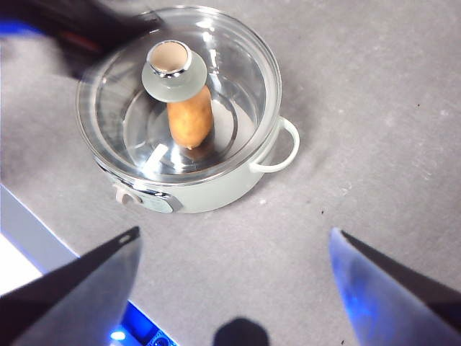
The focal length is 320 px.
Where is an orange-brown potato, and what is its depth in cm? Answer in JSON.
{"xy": [191, 116], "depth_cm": 40.7}
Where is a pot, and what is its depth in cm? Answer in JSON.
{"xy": [209, 190], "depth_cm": 37.4}
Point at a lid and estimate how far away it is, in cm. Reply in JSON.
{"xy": [238, 65], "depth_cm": 42.9}
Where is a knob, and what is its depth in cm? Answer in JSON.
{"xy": [169, 68], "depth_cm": 32.6}
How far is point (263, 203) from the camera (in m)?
0.475
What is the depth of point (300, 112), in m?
0.523
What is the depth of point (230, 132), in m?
0.468
